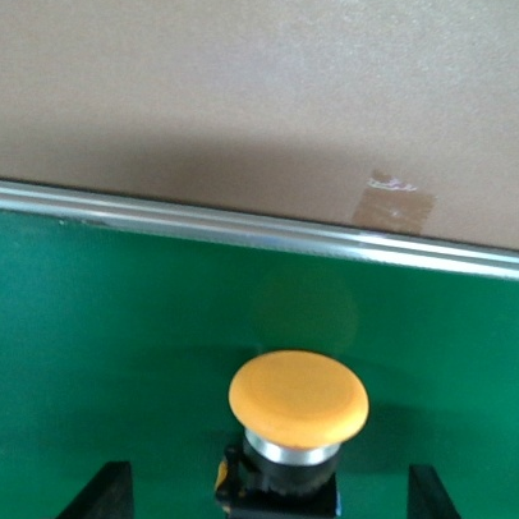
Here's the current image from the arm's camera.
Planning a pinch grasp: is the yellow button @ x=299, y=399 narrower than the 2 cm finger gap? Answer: No.
